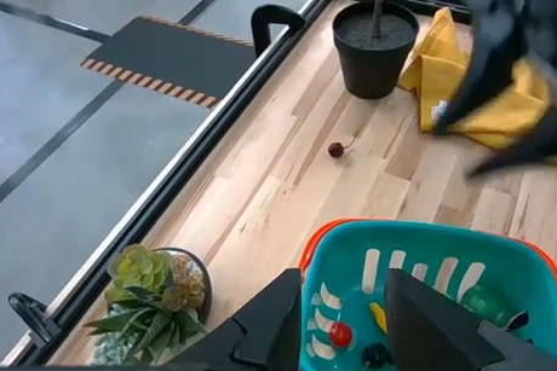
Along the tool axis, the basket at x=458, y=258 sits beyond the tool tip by 26.1 centimeters.
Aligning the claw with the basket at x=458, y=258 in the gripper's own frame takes 13.4 centimeters right and 11.4 centimeters down.
